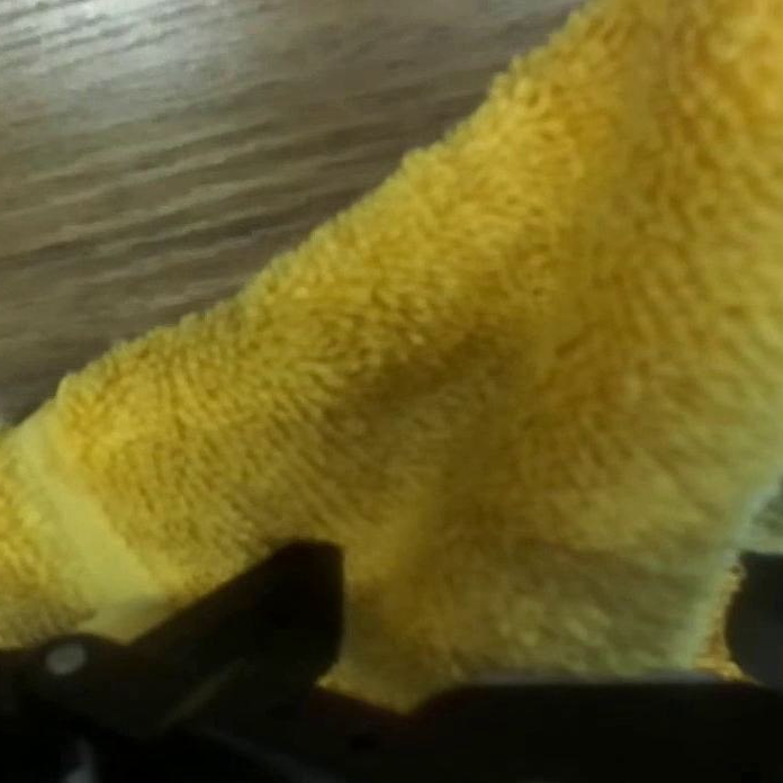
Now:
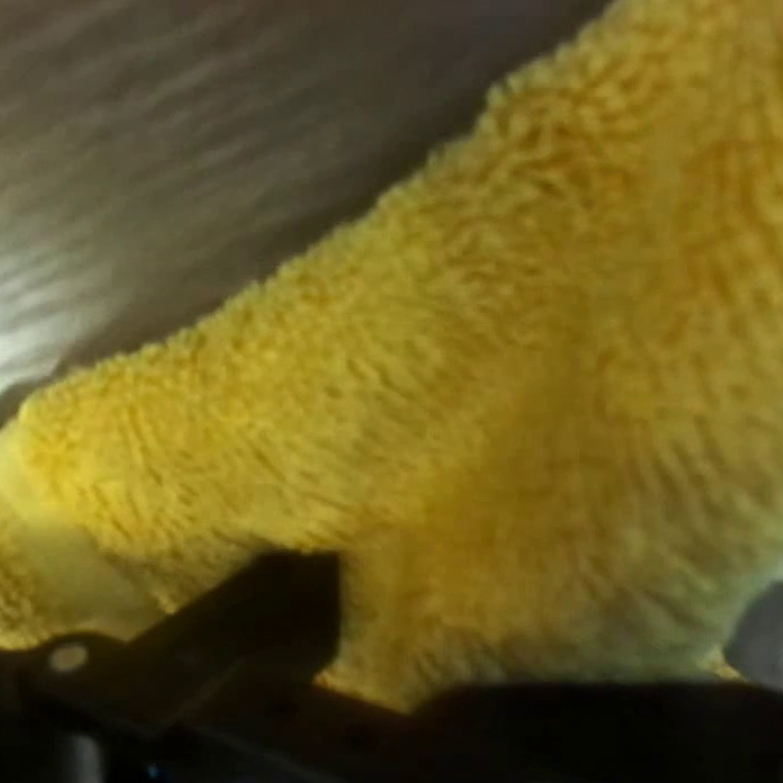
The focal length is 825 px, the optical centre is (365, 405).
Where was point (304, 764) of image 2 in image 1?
on the gripper
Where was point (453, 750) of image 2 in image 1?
on the gripper
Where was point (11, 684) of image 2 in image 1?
on the gripper
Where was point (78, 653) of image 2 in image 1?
on the gripper
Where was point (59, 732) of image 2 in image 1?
on the gripper
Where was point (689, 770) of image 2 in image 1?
on the gripper
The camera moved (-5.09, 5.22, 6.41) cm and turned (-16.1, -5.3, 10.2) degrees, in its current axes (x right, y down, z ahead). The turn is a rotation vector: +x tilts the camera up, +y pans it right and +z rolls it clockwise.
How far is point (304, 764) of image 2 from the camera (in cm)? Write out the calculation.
In image 1: it moves with the camera, so can't triangulate
Estimated depth ≈ 7.6 cm
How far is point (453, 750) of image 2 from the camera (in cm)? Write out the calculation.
In image 1: it moves with the camera, so can't triangulate
Estimated depth ≈ 7.7 cm
